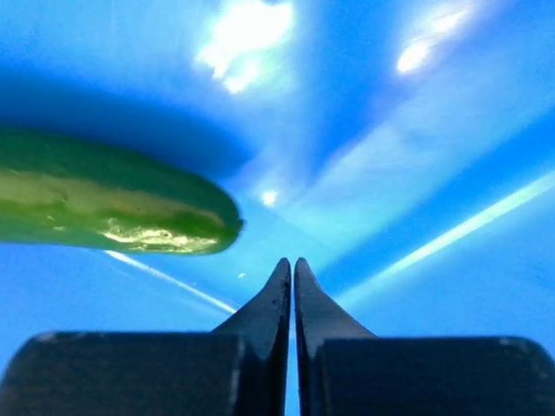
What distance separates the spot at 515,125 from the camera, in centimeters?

Around 13.5 cm.

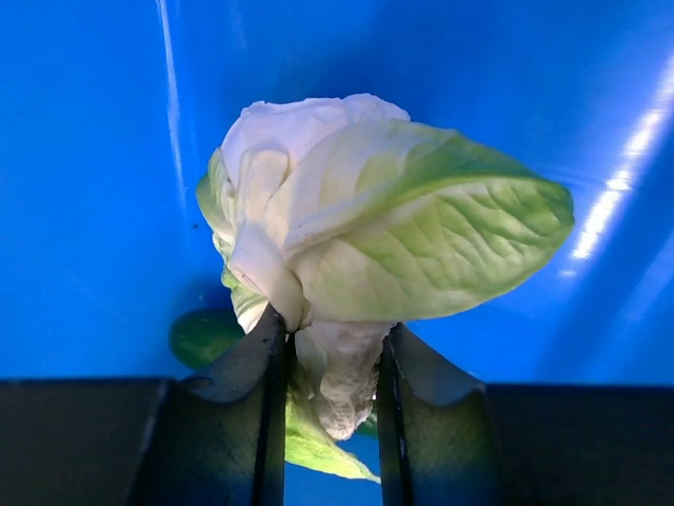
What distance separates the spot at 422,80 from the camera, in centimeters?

Around 17.0 cm.

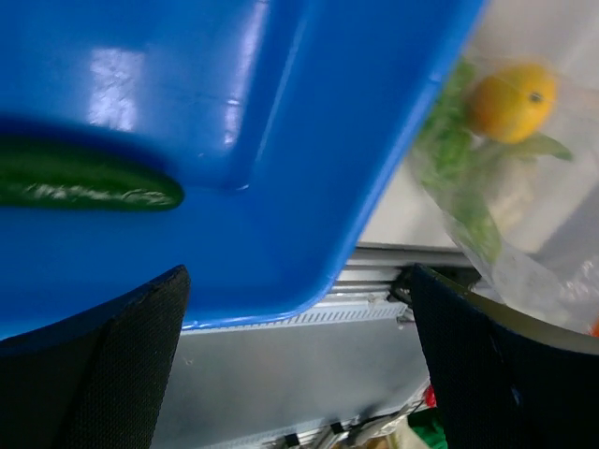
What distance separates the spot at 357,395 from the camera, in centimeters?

Around 78.9 cm.

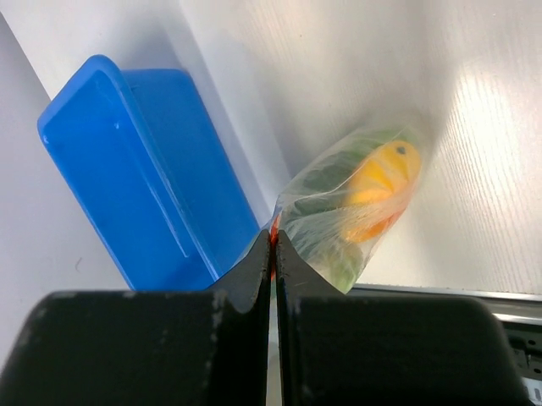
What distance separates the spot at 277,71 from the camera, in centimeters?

Around 38.2 cm.

